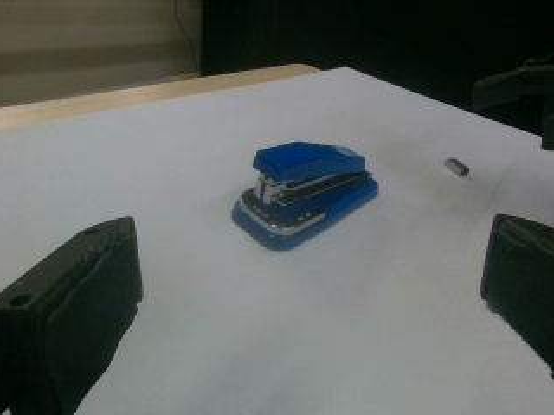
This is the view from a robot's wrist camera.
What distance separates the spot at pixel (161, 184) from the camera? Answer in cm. approx. 30.4 cm
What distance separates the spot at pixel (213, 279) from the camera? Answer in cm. approx. 23.2 cm
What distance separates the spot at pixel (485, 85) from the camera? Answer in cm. approx. 27.2 cm
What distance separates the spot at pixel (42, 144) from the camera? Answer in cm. approx. 32.6 cm
